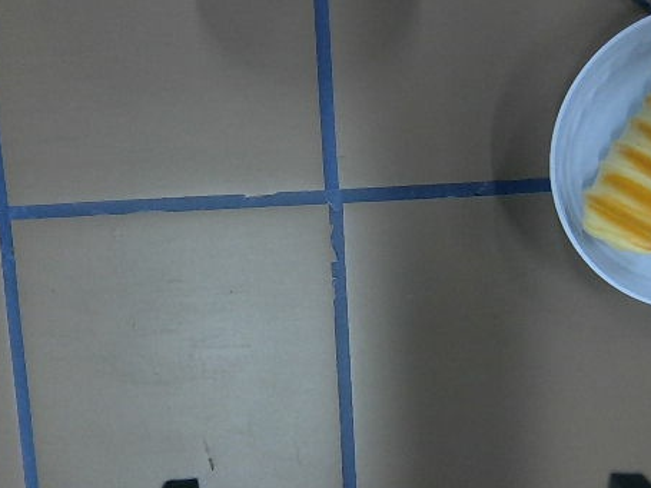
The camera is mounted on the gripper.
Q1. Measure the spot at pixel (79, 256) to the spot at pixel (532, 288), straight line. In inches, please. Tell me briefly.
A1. Somewhere around 13.0 in.

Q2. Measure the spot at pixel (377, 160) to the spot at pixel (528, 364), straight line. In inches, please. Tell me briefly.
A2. Somewhere around 7.2 in.

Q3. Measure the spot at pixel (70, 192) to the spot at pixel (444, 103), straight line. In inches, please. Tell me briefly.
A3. Somewhere around 10.8 in.

